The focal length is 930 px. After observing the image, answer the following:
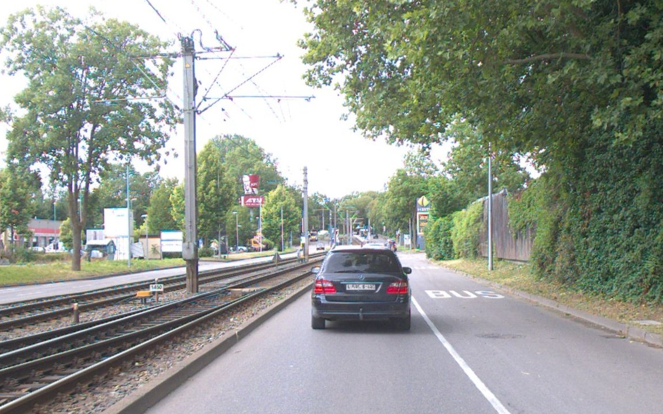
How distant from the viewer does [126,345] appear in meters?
13.7

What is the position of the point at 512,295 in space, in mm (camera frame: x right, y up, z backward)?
(5455, -2543, -27638)

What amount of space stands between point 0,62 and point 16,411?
157 ft

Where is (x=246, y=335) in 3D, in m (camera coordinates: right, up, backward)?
(-1.37, -1.99, -15.07)

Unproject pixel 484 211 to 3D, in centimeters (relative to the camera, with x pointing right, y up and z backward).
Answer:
(862, -25, -5196)

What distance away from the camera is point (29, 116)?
55.7 metres

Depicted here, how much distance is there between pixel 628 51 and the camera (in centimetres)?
1893

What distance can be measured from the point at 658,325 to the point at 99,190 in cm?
4217

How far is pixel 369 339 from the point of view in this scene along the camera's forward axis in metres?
15.1

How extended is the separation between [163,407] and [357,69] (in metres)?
13.3

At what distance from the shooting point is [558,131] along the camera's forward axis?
90.0ft

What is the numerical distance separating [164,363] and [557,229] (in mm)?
19286

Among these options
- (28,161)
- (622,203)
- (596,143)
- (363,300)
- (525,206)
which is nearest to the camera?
(363,300)

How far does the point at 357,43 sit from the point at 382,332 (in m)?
7.72

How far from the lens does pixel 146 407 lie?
27.5ft

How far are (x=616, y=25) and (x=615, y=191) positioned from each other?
528 centimetres

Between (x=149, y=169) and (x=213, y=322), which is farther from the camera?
(x=149, y=169)

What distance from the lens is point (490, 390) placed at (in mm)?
9819

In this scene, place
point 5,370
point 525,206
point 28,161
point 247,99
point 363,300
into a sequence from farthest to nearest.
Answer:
1. point 28,161
2. point 525,206
3. point 247,99
4. point 363,300
5. point 5,370

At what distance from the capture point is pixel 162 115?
5467 centimetres

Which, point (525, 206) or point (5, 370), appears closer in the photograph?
point (5, 370)

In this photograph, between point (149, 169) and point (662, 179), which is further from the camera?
point (149, 169)

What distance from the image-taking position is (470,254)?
54707 mm
